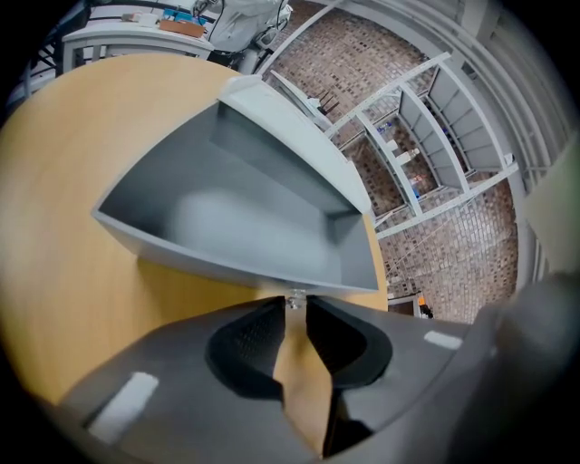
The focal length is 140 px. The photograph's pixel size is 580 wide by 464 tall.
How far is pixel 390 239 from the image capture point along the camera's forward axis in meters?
1.400

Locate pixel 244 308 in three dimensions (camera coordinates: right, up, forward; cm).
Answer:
(-2.7, -4.5, 7.2)

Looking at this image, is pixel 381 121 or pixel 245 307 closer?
pixel 245 307

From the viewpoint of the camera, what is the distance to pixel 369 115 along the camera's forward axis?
106.5 centimetres

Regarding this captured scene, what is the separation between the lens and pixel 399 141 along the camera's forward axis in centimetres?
101.4

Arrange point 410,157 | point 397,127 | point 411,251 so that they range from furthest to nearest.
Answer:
1. point 411,251
2. point 397,127
3. point 410,157

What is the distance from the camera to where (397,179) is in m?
1.132

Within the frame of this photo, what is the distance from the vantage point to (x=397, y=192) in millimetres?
1212

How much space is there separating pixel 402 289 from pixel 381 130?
74.19 inches

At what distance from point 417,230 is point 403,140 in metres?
0.970

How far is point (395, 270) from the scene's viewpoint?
4.761ft

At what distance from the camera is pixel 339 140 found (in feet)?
4.388

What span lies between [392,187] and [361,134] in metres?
0.642

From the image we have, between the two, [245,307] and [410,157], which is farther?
[410,157]

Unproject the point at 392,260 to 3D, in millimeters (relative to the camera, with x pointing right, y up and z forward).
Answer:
(1259, -345, 1446)

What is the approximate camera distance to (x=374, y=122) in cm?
103.5

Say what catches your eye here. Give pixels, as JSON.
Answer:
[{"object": "small stud", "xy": [294, 298]}]

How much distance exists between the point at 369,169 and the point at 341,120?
706 millimetres
